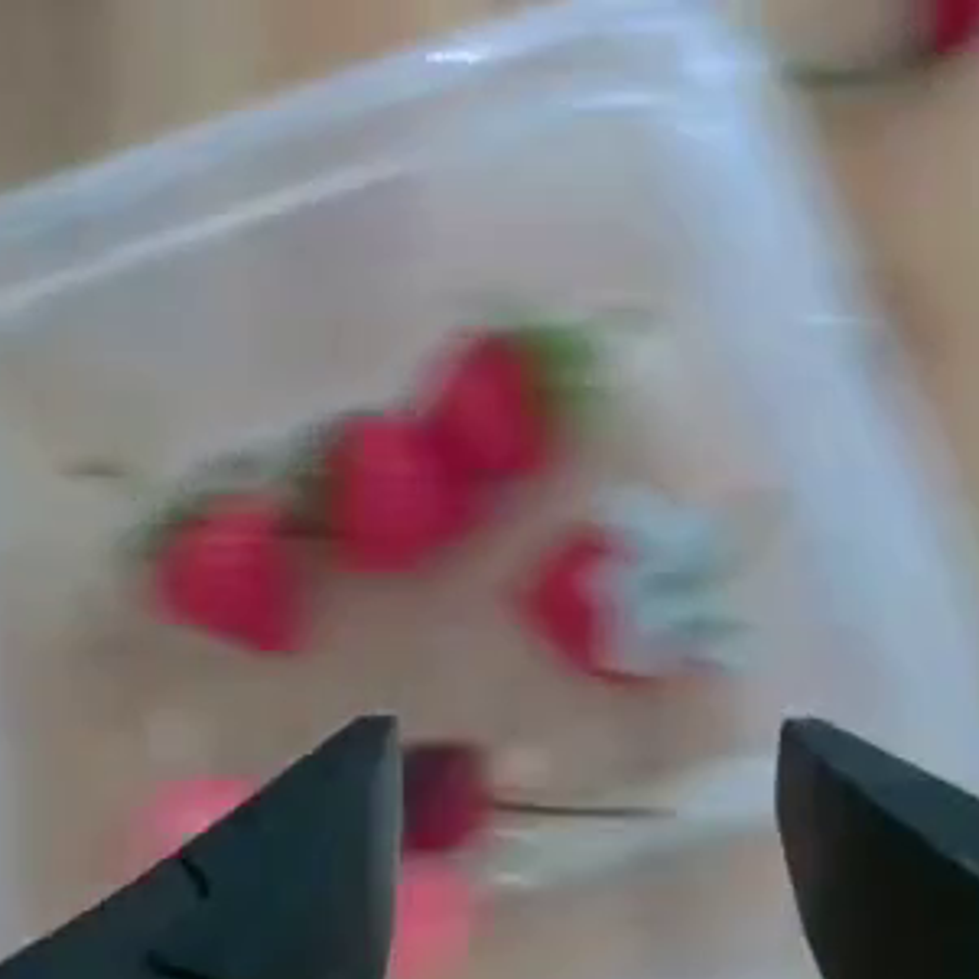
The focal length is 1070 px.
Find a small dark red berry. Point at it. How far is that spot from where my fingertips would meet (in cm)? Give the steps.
Where the fingertips would meet: at (619, 761), depth: about 10.9 cm
Small dark red berry: at (447, 791), depth: about 20.1 cm
Forward = object depth - fingertip depth = 20.1 - 10.9 = 9.2 cm
Right of the fingertips: about -2.4 cm
Down from the fingertips: about 2.1 cm
Distance = sqrt(forward^2 + right^2 + down^2) = sqrt(9.2^2 + (-2.4)^2 + 2.1^2) = 9.7 cm
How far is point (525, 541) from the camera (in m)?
0.229
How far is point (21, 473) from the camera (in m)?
0.255
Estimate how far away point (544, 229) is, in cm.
24.8
